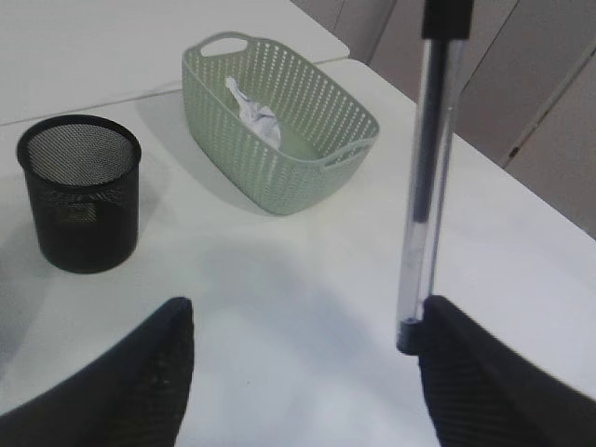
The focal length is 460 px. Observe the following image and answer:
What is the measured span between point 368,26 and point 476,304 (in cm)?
163.0

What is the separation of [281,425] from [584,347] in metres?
0.336

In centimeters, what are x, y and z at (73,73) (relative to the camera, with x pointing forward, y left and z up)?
(56.0, 27.3, 16.4)

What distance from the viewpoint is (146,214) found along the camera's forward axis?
44.7cm

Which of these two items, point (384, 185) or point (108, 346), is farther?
point (384, 185)

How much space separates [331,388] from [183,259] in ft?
0.567

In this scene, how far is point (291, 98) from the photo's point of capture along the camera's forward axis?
1.899ft

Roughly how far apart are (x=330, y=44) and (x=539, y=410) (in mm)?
804

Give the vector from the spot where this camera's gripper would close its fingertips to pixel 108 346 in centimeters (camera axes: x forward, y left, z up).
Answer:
(23.1, 14.7, -7.4)

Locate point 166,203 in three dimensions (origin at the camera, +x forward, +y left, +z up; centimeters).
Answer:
(46.3, 13.3, 0.5)

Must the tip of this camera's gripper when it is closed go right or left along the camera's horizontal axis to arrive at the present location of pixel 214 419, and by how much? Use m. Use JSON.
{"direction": "left", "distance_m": 0.063}

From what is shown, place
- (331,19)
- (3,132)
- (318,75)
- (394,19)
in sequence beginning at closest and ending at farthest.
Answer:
(3,132)
(318,75)
(331,19)
(394,19)

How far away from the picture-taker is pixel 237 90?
19.97 inches

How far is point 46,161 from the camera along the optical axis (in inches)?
14.28

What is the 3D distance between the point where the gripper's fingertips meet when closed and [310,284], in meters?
0.322

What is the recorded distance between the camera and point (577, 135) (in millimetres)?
1633

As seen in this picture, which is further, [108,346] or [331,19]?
[331,19]

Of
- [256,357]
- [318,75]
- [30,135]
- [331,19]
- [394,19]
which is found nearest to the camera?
[30,135]

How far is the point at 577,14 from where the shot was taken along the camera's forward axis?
5.050 ft

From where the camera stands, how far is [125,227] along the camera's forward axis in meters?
0.379

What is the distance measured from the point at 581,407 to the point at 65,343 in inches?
14.00

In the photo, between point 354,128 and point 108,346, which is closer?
point 108,346

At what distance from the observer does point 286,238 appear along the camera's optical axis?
47.2 centimetres

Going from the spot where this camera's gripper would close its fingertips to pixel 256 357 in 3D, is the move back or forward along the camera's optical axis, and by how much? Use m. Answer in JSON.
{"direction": "forward", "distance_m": 0.255}

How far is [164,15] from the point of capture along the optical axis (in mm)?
714

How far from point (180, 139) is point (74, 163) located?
161mm

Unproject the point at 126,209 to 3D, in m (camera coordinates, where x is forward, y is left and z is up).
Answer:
(0.366, 0.137, -0.001)
